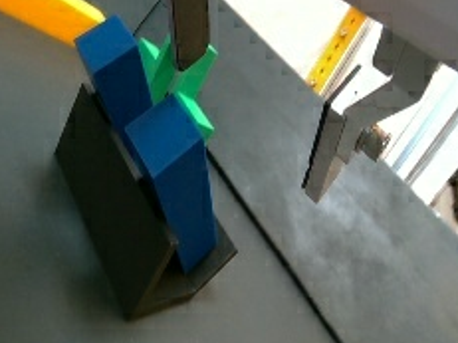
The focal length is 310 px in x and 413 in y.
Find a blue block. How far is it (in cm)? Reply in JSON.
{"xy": [167, 147], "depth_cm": 15.4}
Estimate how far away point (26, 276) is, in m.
0.157
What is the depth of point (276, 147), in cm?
44.8
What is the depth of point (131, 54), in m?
0.189
